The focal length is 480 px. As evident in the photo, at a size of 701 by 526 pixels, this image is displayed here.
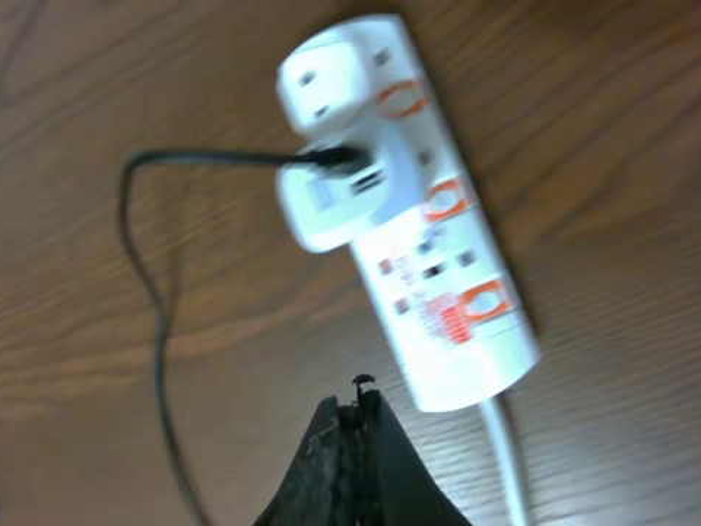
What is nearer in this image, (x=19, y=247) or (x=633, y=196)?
(x=633, y=196)

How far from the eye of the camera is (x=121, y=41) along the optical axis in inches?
12.30

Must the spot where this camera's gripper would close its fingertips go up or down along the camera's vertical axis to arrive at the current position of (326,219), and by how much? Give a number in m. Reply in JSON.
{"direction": "up", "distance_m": 0.054}

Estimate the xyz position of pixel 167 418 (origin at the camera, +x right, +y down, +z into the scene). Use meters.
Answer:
(-0.134, 0.114, 0.343)

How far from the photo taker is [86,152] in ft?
1.099

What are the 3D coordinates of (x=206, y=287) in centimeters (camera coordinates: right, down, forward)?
(-9.7, 1.6, 31.6)

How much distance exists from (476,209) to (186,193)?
188 millimetres

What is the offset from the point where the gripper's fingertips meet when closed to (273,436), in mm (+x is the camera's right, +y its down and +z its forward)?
(-48, 81, 219)

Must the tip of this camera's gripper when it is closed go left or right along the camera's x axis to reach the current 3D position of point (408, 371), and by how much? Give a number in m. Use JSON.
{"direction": "right", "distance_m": 0.033}

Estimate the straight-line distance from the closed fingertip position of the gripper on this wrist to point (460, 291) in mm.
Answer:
151

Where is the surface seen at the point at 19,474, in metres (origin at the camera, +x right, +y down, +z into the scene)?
(-0.293, 0.187, 0.408)

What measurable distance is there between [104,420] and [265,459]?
0.470 feet

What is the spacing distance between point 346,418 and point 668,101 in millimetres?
224

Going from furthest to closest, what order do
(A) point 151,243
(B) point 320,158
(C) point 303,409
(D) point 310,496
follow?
1. (A) point 151,243
2. (C) point 303,409
3. (B) point 320,158
4. (D) point 310,496

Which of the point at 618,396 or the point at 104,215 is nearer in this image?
the point at 618,396

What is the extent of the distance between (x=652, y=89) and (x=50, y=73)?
0.381 meters

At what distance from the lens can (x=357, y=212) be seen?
0.214 m

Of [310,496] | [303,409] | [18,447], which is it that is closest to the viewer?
[310,496]

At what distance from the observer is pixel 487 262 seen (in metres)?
0.234

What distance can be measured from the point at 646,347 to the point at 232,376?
0.794ft

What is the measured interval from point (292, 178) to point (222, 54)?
0.124 metres

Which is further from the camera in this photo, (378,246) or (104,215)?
(104,215)

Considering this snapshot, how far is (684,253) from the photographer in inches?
8.83

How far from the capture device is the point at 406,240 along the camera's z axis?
0.239 m

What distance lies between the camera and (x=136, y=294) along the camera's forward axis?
33.7 cm

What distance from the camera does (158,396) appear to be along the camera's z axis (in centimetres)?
34.3

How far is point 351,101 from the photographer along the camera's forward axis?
23.8 cm
